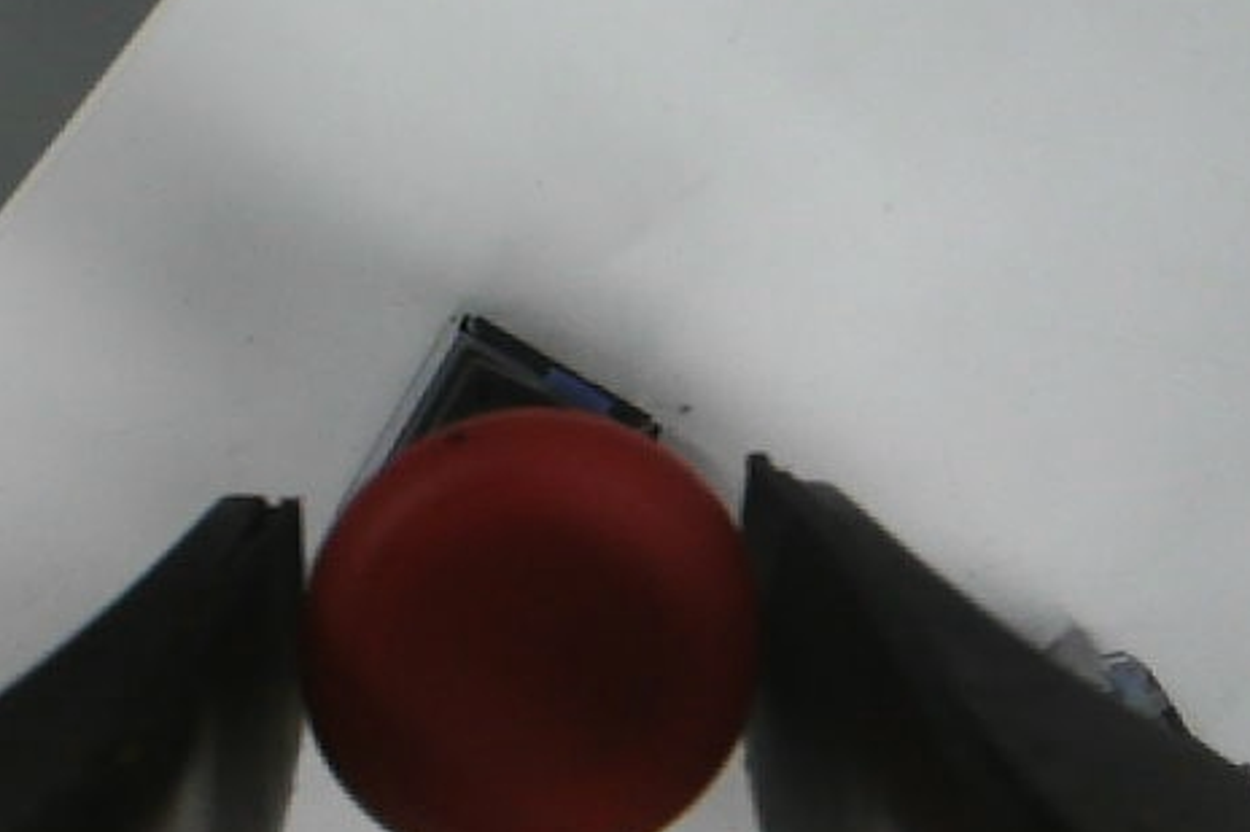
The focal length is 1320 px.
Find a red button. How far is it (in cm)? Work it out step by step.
Position in the image: (532, 628)
Opposite edges: (305, 640), (755, 640)
Apparent size = 755 − 305 = 450 px
Actual size ≈ 3.8 cm
Depth = focal length × actual size / apparent size = 1320 × 3.8 / 450 = 11.1 cm
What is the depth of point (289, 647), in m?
0.115
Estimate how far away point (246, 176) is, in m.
0.178
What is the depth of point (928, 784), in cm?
7.9
